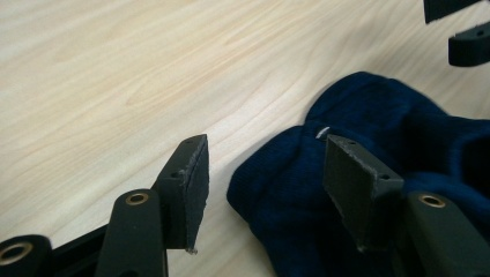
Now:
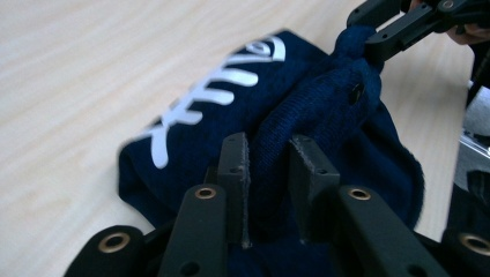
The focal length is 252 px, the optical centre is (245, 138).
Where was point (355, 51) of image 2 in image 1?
moved
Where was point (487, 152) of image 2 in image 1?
out of view
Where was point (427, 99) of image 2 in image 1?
out of view
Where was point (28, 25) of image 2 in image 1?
[185, 86]
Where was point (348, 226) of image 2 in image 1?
on the gripper
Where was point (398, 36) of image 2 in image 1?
moved
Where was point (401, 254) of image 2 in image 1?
on the gripper
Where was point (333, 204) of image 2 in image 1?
on the gripper
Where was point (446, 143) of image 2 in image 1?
out of view
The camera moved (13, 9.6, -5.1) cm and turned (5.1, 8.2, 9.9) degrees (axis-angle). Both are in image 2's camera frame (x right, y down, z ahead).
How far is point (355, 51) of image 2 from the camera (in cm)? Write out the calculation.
Match in image 1: it moved, so can't triangulate
Depth ≈ 15.7 cm
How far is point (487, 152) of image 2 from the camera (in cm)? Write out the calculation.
Match in image 1: out of view, so can't triangulate
Depth ≈ 128.0 cm
